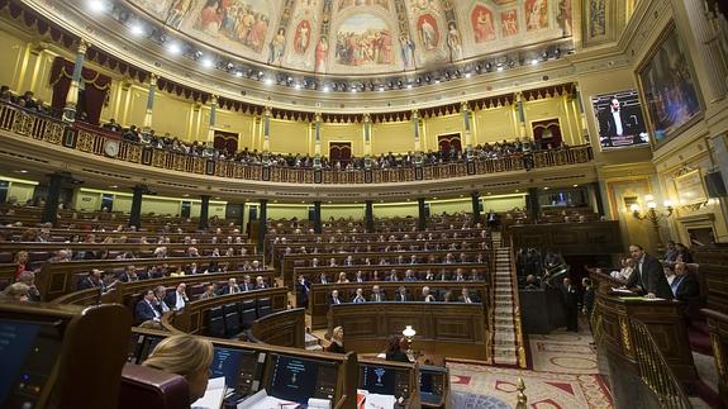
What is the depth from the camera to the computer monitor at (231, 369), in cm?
230.5
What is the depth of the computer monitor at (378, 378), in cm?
255.7
